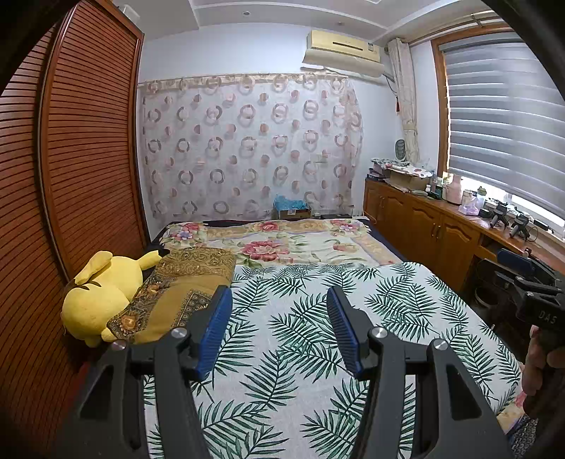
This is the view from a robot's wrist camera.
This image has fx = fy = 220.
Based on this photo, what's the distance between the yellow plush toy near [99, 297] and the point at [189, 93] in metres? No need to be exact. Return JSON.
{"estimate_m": 2.0}
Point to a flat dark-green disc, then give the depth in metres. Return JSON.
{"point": null, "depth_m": null}
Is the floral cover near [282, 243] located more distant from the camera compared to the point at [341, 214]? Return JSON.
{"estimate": false}
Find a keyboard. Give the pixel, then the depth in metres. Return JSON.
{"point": null, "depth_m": null}
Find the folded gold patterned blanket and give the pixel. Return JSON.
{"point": [177, 288]}
